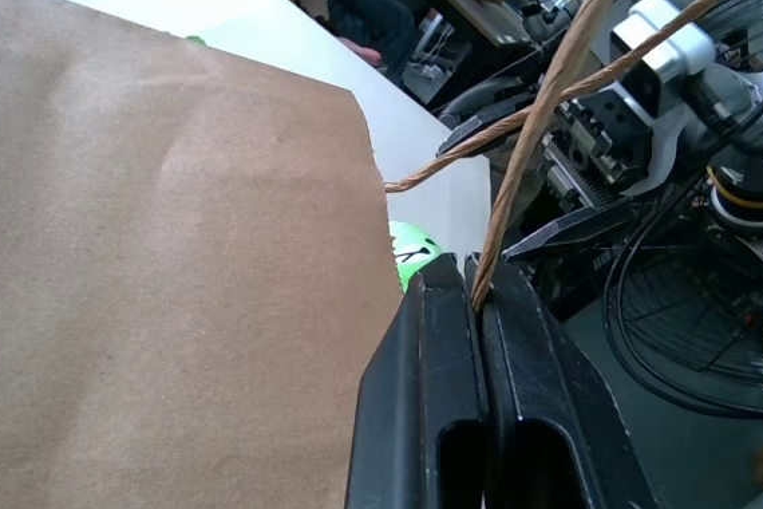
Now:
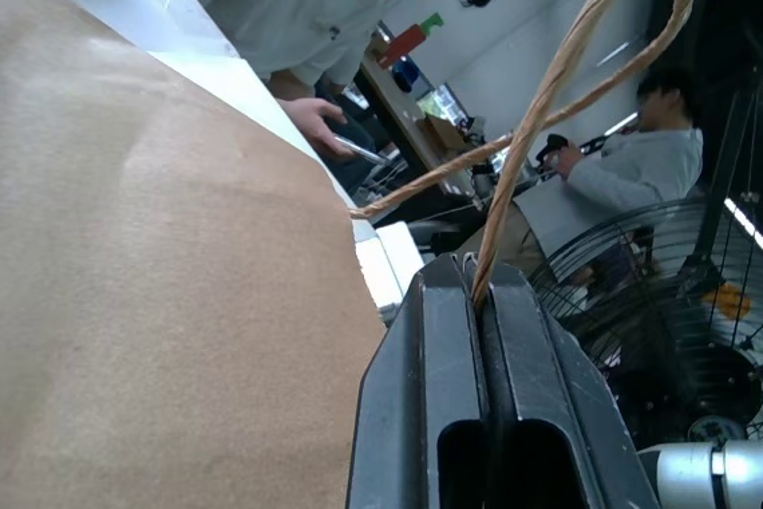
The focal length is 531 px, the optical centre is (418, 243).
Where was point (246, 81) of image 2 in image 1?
out of view
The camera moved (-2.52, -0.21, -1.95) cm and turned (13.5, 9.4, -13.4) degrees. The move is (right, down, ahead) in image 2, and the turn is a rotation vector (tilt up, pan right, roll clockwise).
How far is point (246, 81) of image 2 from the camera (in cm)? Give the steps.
Match in image 1: out of view, so can't triangulate
Depth by eye ≈ 64.5 cm
